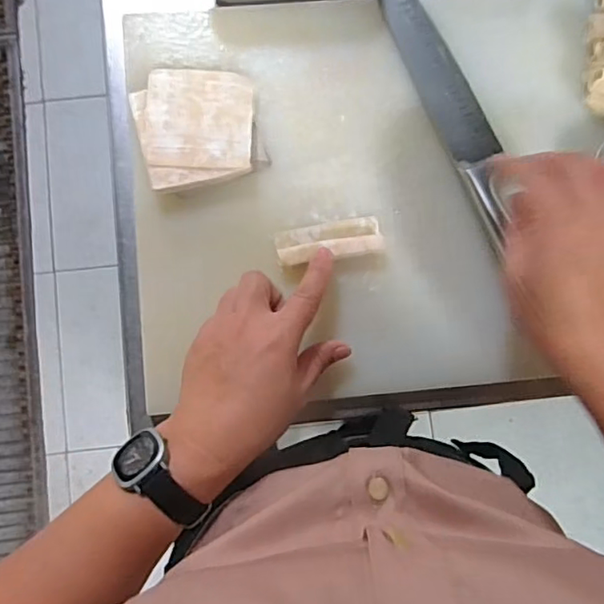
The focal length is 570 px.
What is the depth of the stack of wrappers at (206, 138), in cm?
42.3
